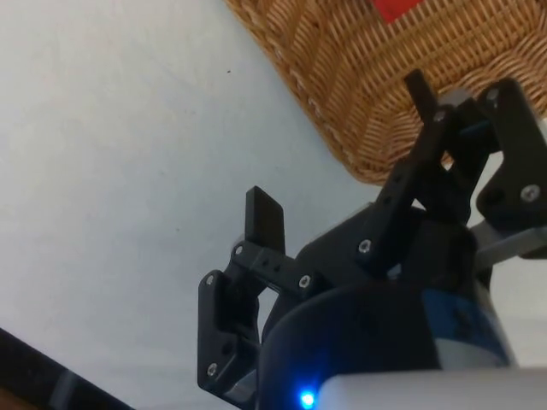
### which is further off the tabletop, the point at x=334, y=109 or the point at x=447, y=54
The point at x=334, y=109.

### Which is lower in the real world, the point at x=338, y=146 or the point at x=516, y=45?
The point at x=516, y=45.

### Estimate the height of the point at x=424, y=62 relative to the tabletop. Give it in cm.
1.5 centimetres.

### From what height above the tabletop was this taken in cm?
37.9 centimetres.

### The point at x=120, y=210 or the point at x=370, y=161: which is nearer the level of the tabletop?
The point at x=120, y=210.

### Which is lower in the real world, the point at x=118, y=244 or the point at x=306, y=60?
The point at x=118, y=244.

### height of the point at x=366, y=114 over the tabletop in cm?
2.4 centimetres.

